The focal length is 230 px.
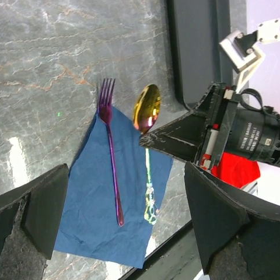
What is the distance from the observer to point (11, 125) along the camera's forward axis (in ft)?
0.74

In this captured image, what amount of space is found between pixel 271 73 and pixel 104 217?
677 millimetres

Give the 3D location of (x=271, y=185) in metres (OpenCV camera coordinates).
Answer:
(0.449, 0.155, 0.799)

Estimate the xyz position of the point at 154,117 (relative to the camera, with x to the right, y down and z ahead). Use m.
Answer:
(0.018, -0.029, 0.289)

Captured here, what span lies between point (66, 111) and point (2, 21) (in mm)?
110

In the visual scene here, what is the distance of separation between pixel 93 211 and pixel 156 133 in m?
0.14

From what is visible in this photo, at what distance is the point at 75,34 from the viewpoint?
0.28m

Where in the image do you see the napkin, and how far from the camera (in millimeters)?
(96, 210), 307 millimeters

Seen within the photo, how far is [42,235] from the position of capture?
10.2 cm

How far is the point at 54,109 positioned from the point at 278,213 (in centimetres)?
24.3

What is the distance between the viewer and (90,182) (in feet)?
0.98

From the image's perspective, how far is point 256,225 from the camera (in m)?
0.07

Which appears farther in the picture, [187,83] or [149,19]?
[187,83]

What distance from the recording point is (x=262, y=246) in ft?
0.21

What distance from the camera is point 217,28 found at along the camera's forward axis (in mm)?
562

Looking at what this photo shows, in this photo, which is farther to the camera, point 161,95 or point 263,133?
point 161,95

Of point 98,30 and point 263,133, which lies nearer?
point 263,133

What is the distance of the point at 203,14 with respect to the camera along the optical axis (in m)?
0.51
